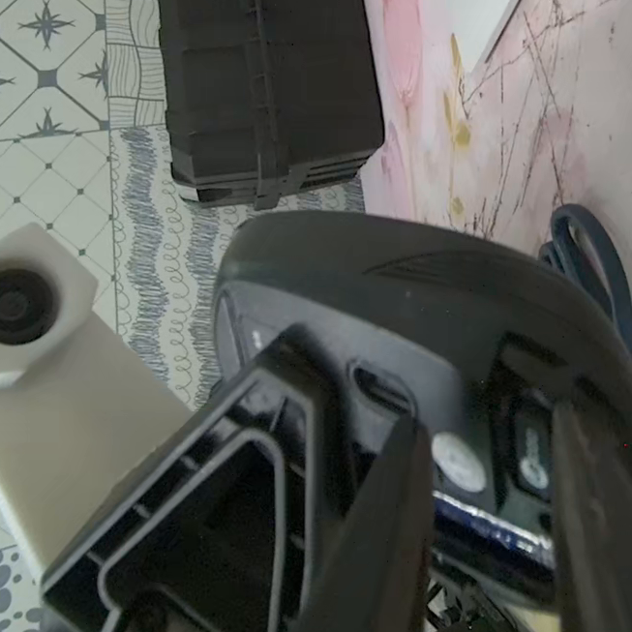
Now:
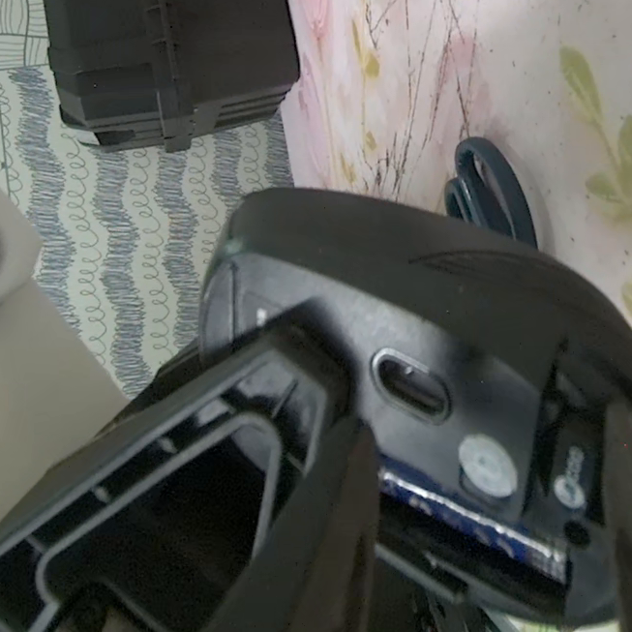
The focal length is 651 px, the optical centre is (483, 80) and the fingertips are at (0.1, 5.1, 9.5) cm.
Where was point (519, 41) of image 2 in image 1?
[616, 118]
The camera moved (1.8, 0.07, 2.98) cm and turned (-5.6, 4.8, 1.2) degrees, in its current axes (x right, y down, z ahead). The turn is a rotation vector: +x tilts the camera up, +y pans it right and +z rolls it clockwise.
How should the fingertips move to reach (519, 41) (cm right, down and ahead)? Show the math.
In image 1: (616, 118)
Lens distortion: small
With the camera's turn undone = (616, 118) rotated by (5.6, -4.8, -1.2) degrees = (560, 52)
Shift in x = 560 - 519 = 41 px
Pixels from centre = 560 - 483 = 77 px
Depth = (focal length * move right - pixels from centre * move ahead) / shift = (651 * 1.8 - 77 * 2.98) / 41 = (1171.8 - 229.46) / 41 = 942.34 / 41 = 23.0 cm
Right of the camera = (x - centre x) * depth / focal length = (519 - 483) * 23.0 / 651 = 1.3 cm
Down from the camera = (y - centre y) * depth / focal length = (41 - 80) * 23.0 / 651 = -1.4 cm
Offset = (right, down, depth) - fingertips = (1.3, -1.4, 23.0) - (0.1, 5.1, 9.5) = (1.2, -6.5, 13.5) cm
If I closed now, would that point be between the fingertips? no
